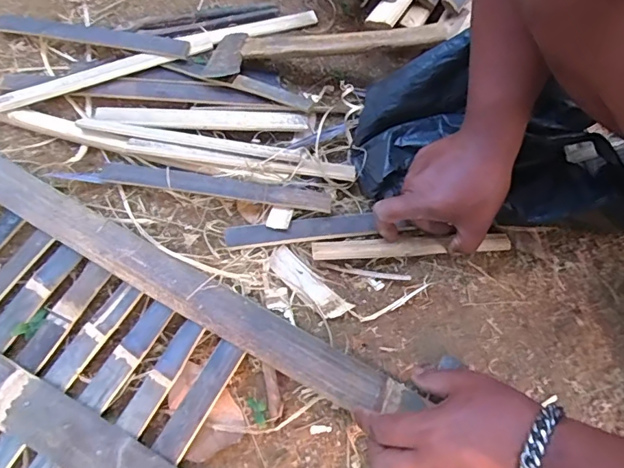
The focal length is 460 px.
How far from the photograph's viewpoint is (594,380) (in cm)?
44.7

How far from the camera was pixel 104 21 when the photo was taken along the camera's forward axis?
57.0cm

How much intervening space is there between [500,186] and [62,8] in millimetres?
582

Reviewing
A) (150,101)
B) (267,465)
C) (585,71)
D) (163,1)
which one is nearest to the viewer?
(585,71)

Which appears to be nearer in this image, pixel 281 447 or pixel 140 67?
pixel 281 447

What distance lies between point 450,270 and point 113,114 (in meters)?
0.42

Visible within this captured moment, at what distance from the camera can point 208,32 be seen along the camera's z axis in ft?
1.89

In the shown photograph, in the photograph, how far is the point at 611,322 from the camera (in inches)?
18.33

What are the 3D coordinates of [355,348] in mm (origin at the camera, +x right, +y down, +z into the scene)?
(43, 112, 452)

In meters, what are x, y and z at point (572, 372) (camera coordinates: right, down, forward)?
(0.255, 0.135, 0.449)

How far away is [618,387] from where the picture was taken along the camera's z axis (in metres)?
0.44

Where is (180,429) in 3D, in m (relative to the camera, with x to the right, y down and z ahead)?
(-0.113, 0.168, 0.394)

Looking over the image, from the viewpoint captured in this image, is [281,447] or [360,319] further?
[360,319]

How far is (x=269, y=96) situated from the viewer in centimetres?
53.5

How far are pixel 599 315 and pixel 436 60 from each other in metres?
0.31

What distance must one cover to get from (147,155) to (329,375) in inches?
11.71

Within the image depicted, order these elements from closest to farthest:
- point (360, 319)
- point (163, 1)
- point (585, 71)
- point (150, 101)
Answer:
1. point (585, 71)
2. point (360, 319)
3. point (150, 101)
4. point (163, 1)

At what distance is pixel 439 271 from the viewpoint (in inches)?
19.17

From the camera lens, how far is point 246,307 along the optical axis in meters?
0.43

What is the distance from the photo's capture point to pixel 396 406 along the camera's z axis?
400mm

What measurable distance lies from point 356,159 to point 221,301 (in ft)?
0.70

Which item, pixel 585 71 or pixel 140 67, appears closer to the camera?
pixel 585 71

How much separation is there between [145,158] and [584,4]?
417 millimetres
